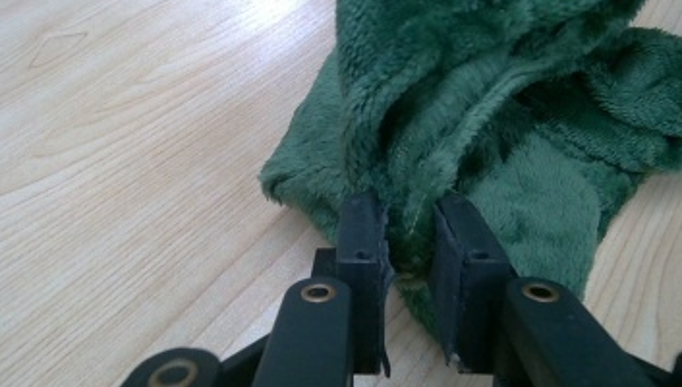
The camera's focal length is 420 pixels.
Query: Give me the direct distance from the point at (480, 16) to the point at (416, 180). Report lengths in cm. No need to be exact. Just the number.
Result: 4
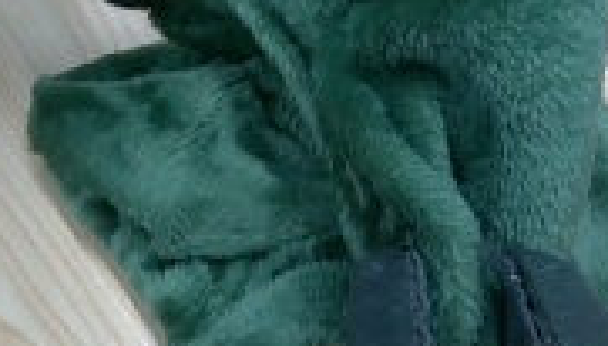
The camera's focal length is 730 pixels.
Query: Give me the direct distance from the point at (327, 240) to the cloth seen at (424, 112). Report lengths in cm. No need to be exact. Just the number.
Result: 6
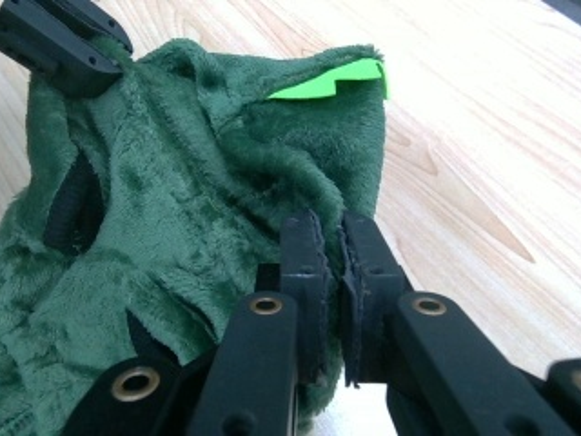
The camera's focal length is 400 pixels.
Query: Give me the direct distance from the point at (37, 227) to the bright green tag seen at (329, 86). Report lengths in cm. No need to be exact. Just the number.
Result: 12
